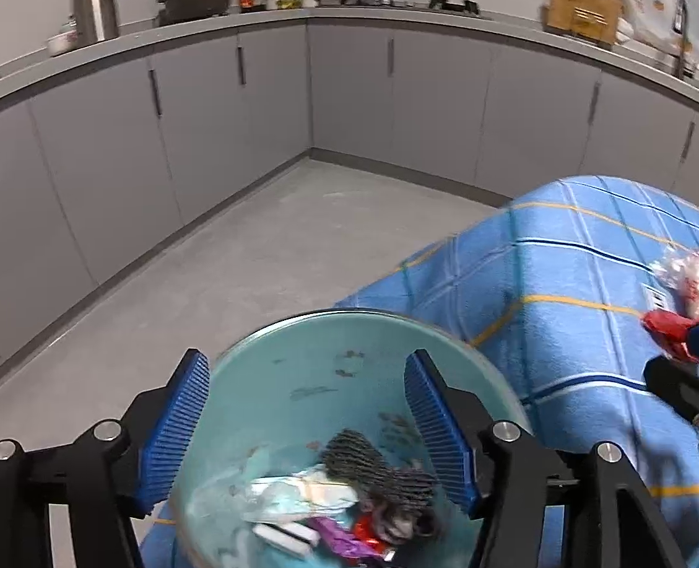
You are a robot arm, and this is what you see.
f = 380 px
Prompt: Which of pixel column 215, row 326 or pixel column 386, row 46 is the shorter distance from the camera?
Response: pixel column 215, row 326

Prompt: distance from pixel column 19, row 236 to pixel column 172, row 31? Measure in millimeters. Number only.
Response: 750

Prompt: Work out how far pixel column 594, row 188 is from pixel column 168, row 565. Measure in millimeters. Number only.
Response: 686

